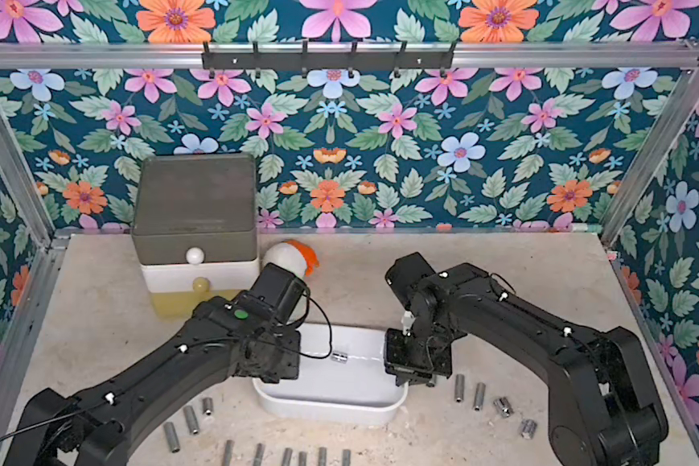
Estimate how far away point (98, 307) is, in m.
1.113
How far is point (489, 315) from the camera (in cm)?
66.5
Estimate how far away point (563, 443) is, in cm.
57.7
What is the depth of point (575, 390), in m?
0.539
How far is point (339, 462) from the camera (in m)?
0.914
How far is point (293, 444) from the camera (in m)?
0.933
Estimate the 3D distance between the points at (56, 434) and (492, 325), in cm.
46.2
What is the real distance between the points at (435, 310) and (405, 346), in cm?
13.4
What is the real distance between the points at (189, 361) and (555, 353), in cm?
35.6
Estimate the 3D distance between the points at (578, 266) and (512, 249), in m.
0.129
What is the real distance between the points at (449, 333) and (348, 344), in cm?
25.0
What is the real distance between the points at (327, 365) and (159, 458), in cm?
31.7
